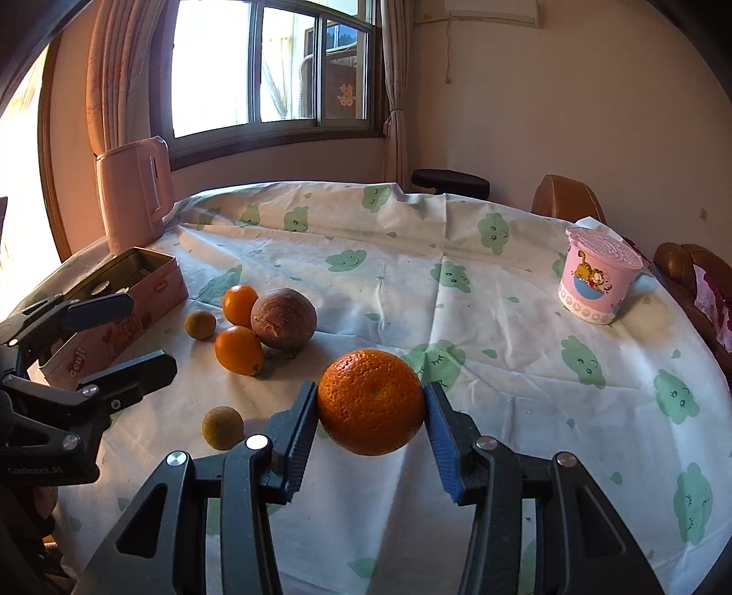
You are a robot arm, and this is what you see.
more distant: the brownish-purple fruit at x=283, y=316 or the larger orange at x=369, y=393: the brownish-purple fruit
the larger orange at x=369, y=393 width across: 4.2 cm
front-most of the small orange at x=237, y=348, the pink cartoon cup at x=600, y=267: the small orange
